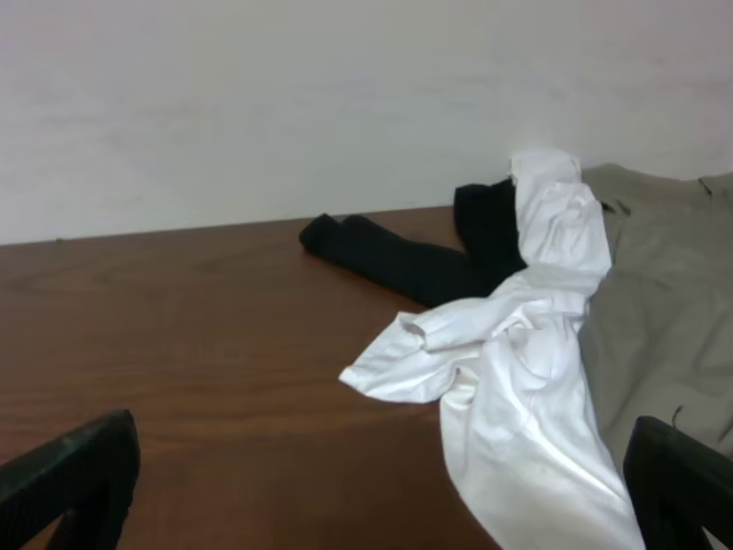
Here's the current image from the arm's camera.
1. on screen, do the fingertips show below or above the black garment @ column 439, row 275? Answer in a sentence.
In the frame, the fingertips are below the black garment @ column 439, row 275.
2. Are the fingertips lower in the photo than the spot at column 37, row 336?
Yes.
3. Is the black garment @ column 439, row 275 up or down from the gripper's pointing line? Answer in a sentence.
It's down.
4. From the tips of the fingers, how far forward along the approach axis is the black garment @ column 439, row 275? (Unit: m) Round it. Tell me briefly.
0.32 m.
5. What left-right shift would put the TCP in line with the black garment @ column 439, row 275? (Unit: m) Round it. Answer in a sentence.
I'd say 0.05 m to the right.
